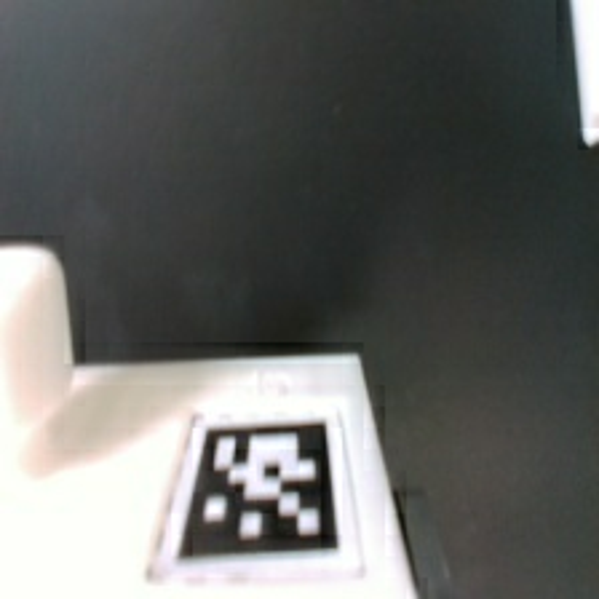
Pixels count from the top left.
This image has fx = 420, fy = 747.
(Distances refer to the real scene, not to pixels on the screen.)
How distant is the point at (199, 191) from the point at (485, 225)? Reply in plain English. Straight-line distance, the point at (485, 225) to the point at (199, 191): 72 mm.
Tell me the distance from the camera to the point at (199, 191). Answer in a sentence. The point at (199, 191) lies at roughly 106 mm from the camera.
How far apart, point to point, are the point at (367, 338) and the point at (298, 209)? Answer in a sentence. The straight-line distance between the point at (367, 338) and the point at (298, 209) is 27 mm.
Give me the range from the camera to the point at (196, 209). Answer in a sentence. The point at (196, 209) appears at a camera distance of 106 mm.
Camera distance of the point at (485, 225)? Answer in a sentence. Looking through the camera, the point at (485, 225) is about 107 mm away.
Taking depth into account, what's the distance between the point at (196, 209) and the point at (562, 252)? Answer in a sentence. The real-world distance between the point at (196, 209) and the point at (562, 252) is approximately 93 mm.
